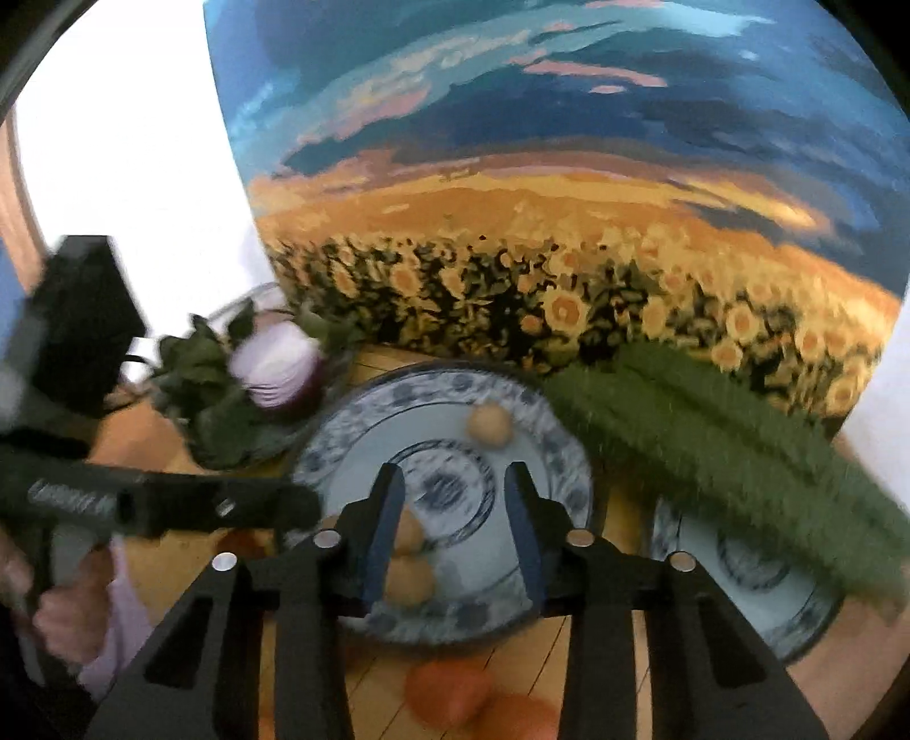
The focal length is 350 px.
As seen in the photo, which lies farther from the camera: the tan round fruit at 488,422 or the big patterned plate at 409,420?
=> Farther: the big patterned plate
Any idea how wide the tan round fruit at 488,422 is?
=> 2.6 centimetres or so.
